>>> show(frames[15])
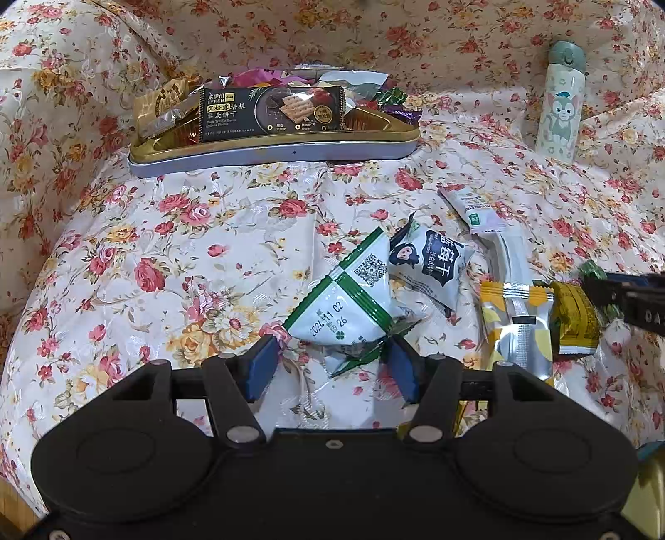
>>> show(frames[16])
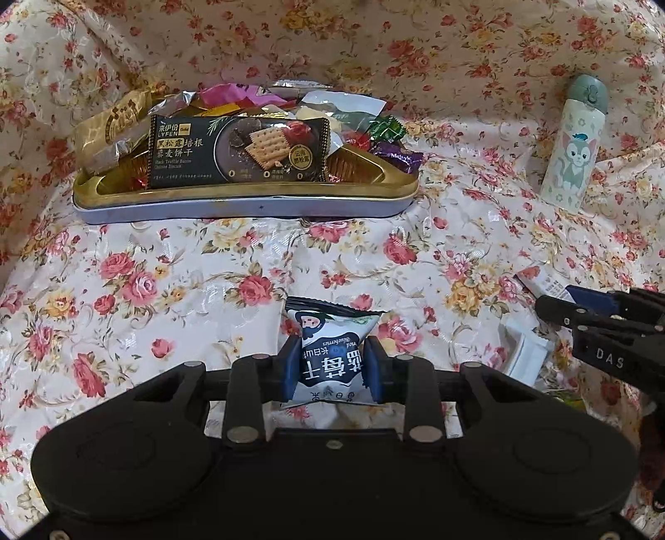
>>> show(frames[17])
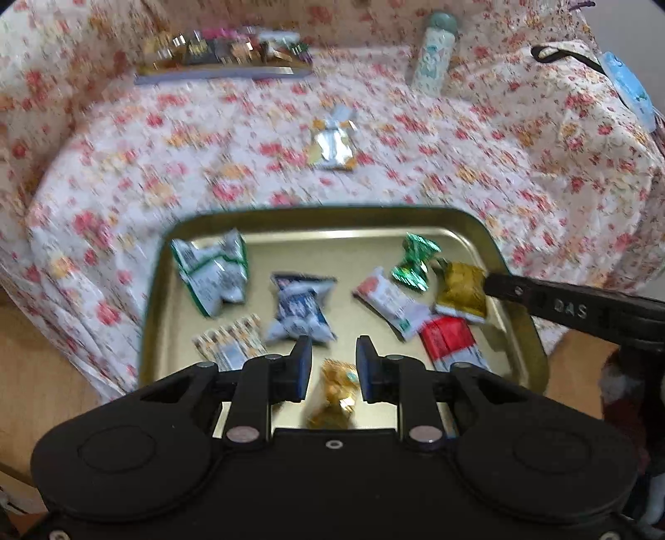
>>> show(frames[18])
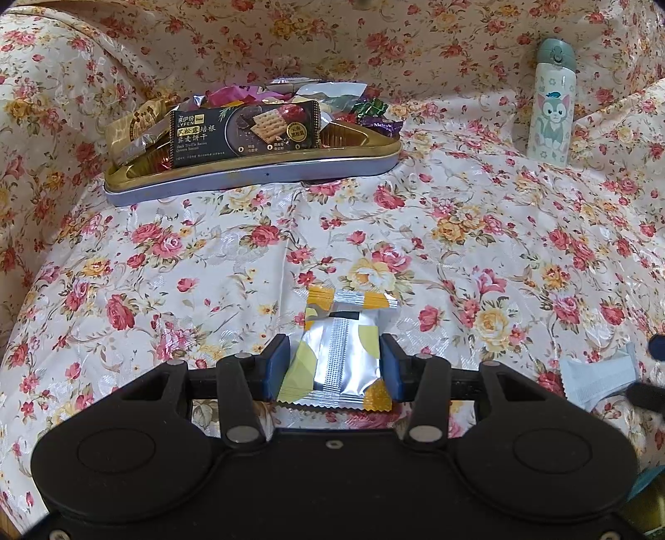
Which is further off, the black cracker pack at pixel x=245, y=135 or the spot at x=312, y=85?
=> The spot at x=312, y=85
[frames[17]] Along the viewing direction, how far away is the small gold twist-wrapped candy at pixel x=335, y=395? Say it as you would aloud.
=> Twenty-one centimetres
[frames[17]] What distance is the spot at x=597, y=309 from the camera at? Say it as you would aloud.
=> Eleven centimetres
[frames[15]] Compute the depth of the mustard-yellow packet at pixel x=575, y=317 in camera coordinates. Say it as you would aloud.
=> Fifteen centimetres
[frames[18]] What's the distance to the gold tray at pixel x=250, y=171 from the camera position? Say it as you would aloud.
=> Twenty-five centimetres
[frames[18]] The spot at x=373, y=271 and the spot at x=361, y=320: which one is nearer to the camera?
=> The spot at x=361, y=320
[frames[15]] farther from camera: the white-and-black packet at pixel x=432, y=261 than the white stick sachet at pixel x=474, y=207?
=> No
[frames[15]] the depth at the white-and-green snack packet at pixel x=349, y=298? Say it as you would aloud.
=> Fourteen centimetres
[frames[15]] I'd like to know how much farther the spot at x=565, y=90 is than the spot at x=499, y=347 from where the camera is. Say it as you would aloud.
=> Fourteen centimetres
